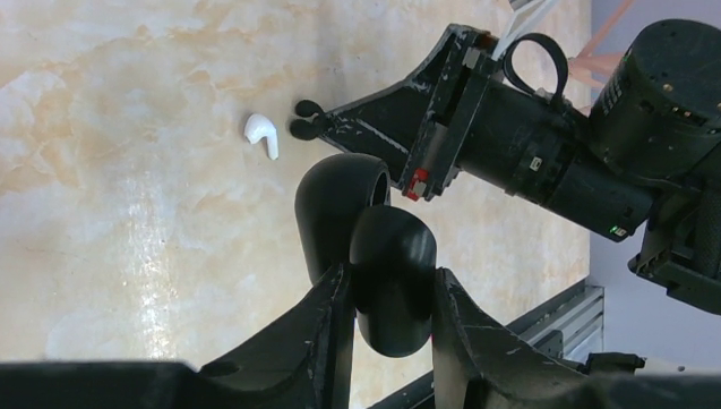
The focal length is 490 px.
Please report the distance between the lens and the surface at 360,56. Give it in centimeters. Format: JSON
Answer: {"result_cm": 37.5}
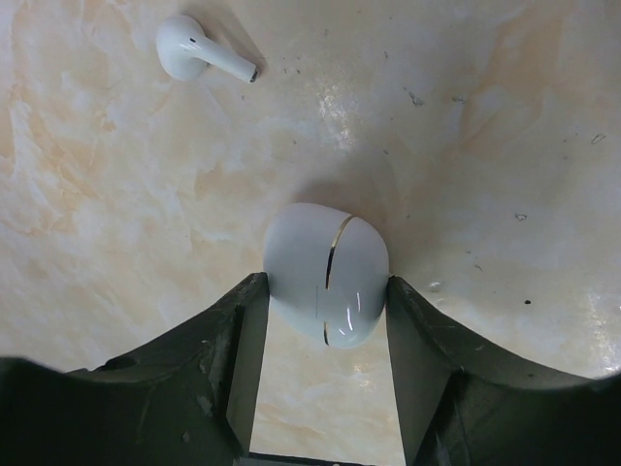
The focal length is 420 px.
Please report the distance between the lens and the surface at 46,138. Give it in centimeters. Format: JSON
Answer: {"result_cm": 19.3}
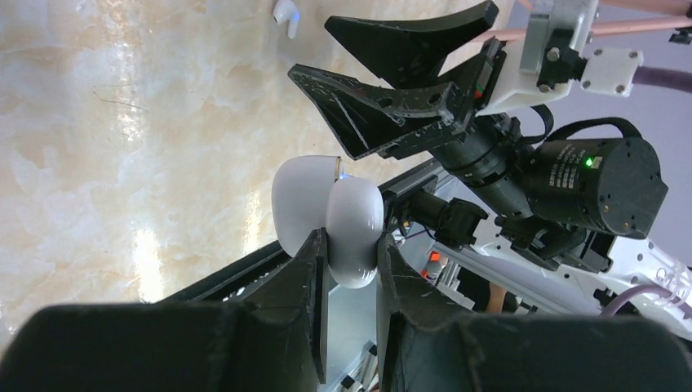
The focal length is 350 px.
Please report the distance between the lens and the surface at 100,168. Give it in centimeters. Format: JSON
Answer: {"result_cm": 20.2}
